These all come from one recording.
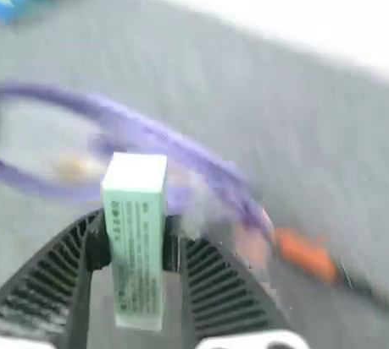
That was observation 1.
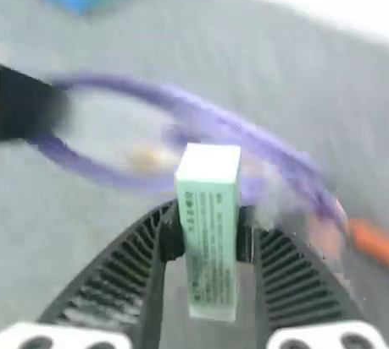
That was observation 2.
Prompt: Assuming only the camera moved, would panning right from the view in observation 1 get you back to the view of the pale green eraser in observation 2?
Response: no

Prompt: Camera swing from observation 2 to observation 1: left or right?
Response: right

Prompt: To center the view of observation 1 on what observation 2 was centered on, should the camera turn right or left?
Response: left

